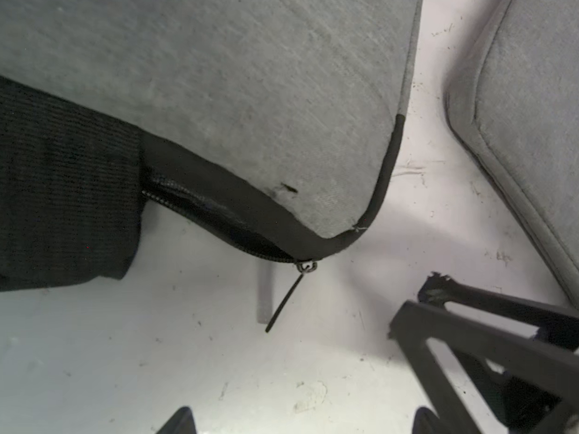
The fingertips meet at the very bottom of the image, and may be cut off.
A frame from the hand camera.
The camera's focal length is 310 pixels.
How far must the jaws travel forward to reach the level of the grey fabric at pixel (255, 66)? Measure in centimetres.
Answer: That'd be 7.1 centimetres.
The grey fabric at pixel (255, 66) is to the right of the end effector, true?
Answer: No
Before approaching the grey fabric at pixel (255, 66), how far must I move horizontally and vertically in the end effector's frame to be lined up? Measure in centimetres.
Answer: It's 2.1 centimetres to the left and 9.2 centimetres up in the gripper's frame.
